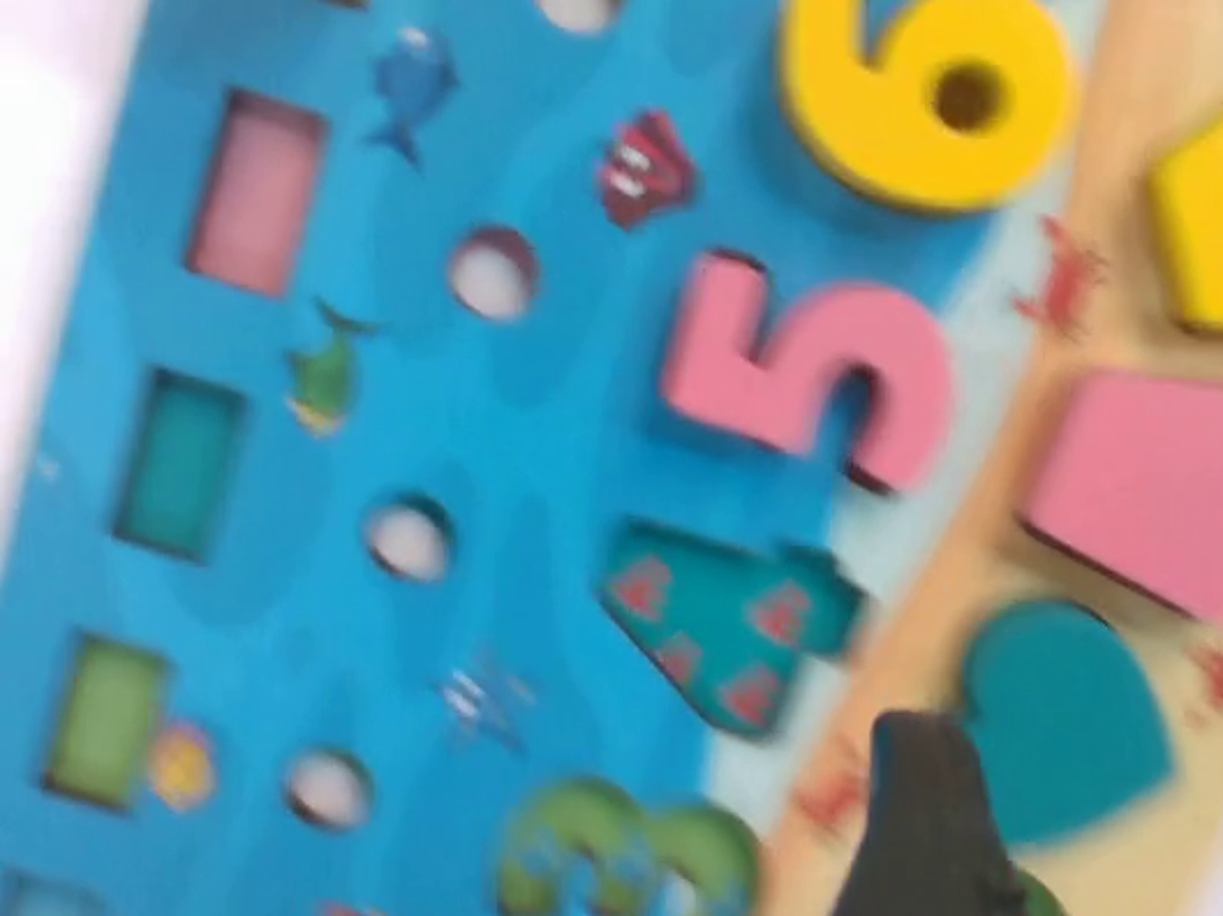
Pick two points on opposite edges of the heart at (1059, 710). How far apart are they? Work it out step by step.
Real size ~ 3.2 cm
Opposite edges: (1019, 601), (1099, 818)
Size in pixels = sqrt((1099 - 1019)**2 + (818 - 601)**2) = 231 px
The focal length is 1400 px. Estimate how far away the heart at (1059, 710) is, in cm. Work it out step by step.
Distance = focal length * real size / size in pixels = 1400 * 3.2 / 231 = 19.4 cm
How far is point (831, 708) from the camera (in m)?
0.198
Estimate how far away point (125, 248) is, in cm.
18.5
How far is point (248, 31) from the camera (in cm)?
18.0
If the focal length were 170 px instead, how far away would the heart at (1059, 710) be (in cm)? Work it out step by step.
Distance = focal length * real size / size in pixels = 170 * 3.2 / 231 = 2.4 cm
